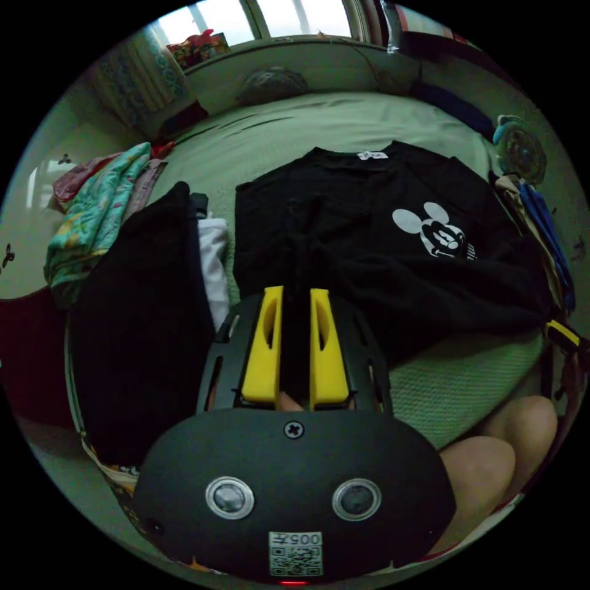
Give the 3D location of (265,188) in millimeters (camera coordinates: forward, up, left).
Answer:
(252, 189, 56)

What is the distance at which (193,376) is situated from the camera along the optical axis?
0.484 ft

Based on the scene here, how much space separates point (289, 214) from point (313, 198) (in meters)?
0.044

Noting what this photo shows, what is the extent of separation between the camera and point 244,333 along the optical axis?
0.086m

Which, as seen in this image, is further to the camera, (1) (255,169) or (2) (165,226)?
(1) (255,169)

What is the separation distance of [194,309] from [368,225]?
0.235 m

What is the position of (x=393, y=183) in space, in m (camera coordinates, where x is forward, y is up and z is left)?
(0.215, 0.189, -0.153)

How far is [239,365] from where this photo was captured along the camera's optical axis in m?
0.071

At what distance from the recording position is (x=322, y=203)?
0.744 feet

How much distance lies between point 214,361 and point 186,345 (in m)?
0.109

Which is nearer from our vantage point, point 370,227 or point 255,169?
point 370,227

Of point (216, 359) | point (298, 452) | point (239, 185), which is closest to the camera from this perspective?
point (298, 452)

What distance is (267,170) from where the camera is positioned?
0.904 feet

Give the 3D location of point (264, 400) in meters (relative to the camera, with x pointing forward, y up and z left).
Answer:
(0.062, -0.040, 0.014)

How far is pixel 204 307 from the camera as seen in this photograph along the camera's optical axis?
0.168m

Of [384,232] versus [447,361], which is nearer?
[447,361]

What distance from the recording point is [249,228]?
22.7 cm

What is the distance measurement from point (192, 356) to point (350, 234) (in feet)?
0.788

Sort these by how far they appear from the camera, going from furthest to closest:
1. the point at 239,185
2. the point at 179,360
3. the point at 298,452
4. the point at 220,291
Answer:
the point at 239,185 > the point at 220,291 > the point at 179,360 > the point at 298,452

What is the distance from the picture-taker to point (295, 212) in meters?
0.221

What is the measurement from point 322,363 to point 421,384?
0.164 m

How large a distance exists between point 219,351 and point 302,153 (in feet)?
1.274

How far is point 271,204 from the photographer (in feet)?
0.786
